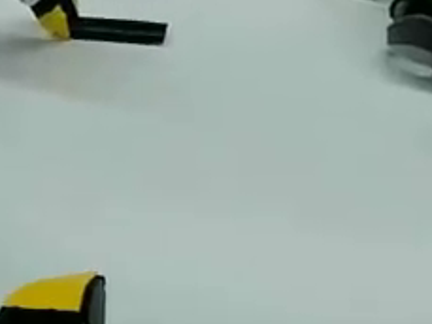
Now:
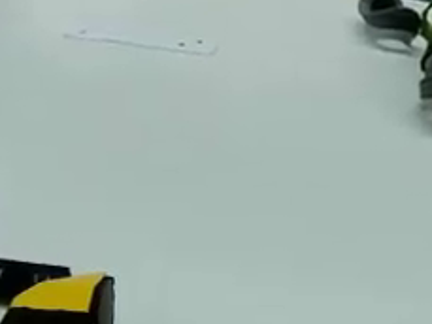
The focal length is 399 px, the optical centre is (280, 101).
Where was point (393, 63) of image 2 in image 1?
[361, 8]
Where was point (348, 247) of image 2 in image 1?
[309, 193]
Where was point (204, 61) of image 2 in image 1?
out of view
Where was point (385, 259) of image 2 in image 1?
[348, 207]
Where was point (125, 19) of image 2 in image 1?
out of view
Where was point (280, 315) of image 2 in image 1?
[237, 264]
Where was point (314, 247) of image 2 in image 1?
[273, 192]
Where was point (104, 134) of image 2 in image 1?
[59, 72]
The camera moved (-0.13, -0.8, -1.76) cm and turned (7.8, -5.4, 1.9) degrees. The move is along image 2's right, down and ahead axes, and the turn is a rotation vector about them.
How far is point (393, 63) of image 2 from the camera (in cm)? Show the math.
Same point in image 1: (361, 8)
Lens distortion: small
Corrected for the turn = (361, 8) rotated by (-7.8, 5.4, -1.9) degrees = (396, 59)
Parallax in y = 59 - 63 = -4 px, too small to triangulate
Estimated depth ≈ 70.3 cm
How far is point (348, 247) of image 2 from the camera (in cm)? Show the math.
Same point in image 1: (309, 193)
Lens distortion: too large to triangulate
Estimated depth ≈ 33.6 cm
